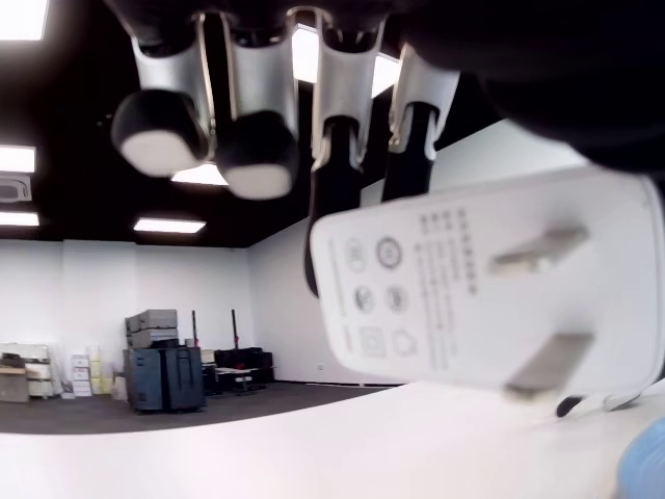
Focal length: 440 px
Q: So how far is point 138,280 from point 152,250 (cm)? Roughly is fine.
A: 53
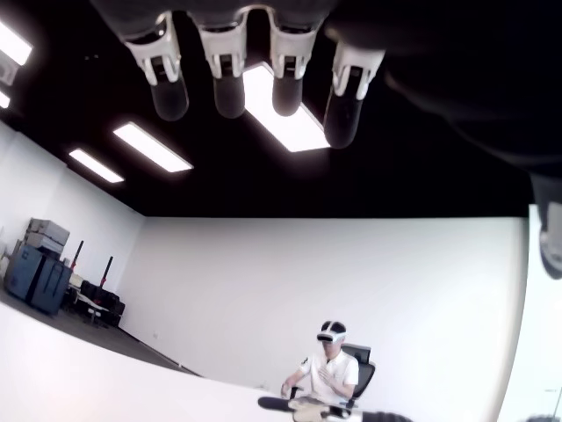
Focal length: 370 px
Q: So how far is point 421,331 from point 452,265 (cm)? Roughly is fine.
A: 86
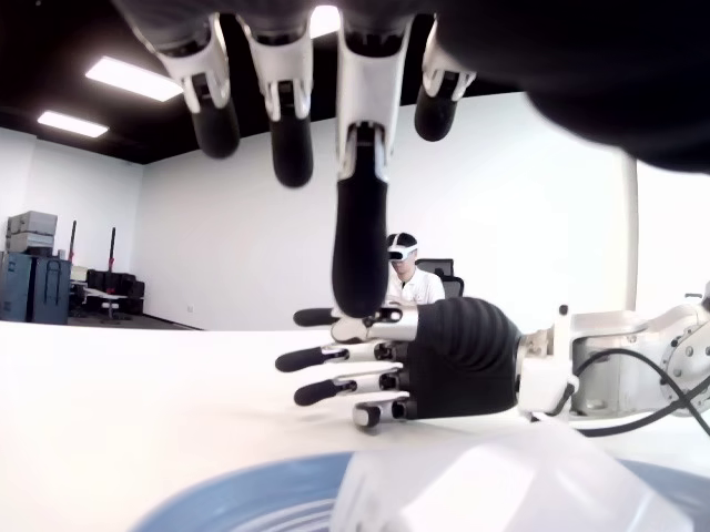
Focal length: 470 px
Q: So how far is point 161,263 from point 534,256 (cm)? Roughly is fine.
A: 482
